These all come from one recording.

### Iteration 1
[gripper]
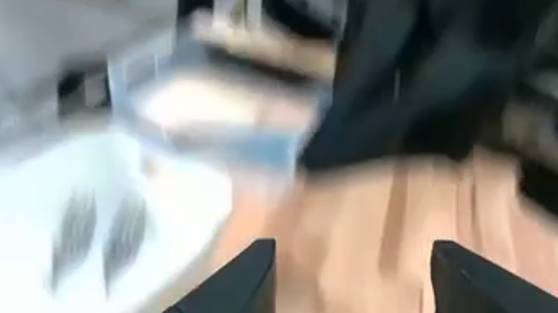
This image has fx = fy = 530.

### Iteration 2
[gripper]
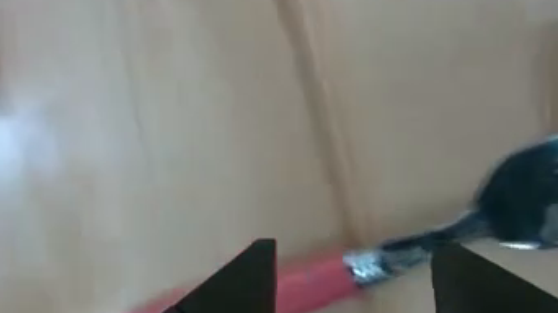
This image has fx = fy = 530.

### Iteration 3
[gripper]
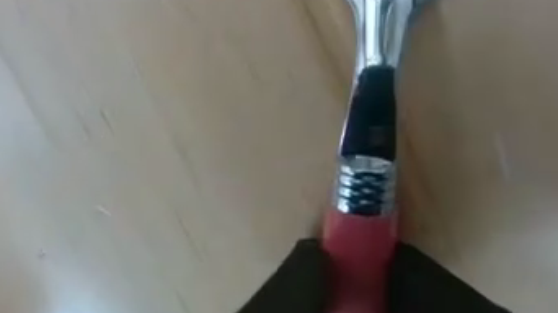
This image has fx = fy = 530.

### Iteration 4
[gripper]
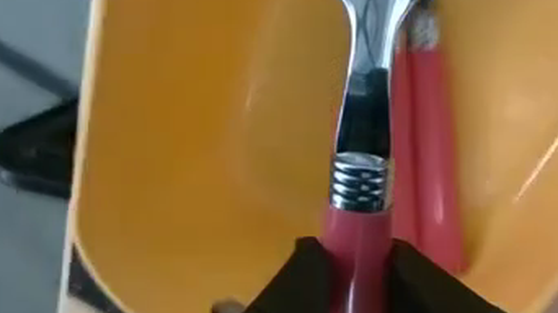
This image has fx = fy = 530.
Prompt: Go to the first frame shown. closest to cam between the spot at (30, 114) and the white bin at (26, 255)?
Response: The white bin at (26, 255)

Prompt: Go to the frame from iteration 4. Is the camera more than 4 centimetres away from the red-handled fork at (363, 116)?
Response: Yes

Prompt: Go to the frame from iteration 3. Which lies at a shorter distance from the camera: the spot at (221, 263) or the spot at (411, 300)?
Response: The spot at (411, 300)

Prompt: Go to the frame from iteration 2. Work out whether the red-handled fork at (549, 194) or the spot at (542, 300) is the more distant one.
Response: The red-handled fork at (549, 194)

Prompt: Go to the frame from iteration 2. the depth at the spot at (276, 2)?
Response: 14.5 centimetres

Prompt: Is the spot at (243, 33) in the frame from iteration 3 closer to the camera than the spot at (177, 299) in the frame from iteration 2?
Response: Yes

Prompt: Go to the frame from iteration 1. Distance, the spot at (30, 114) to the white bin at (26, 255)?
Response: 186.8 centimetres

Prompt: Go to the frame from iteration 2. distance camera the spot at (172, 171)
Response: 16.7 centimetres

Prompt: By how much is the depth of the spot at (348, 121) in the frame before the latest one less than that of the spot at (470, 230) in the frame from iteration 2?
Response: 4.7 centimetres

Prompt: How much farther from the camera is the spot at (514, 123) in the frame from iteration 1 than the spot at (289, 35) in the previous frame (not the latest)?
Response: 12.1 centimetres

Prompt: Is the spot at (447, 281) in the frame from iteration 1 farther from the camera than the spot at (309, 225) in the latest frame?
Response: No

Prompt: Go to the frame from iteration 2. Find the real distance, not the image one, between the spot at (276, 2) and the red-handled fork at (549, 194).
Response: 8.6 centimetres

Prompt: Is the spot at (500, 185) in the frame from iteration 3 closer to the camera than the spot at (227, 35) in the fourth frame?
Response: Yes

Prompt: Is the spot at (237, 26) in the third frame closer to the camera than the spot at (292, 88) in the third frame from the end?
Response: Yes

